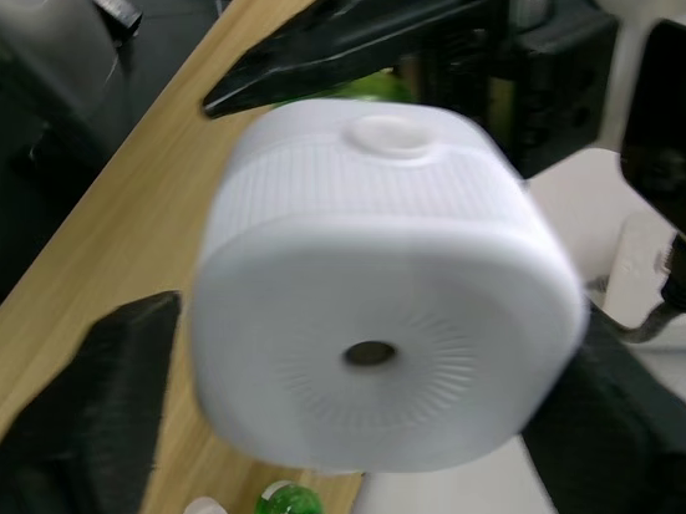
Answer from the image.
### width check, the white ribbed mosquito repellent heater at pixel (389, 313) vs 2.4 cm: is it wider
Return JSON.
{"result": true}

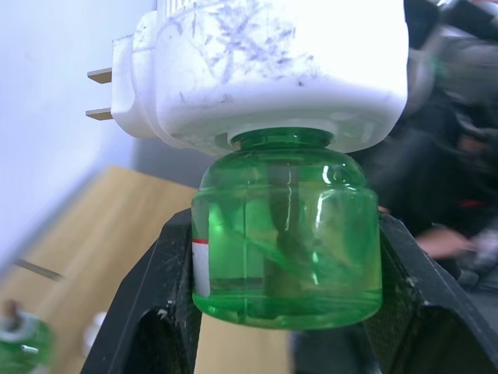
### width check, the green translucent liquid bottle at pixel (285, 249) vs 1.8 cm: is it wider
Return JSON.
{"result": true}

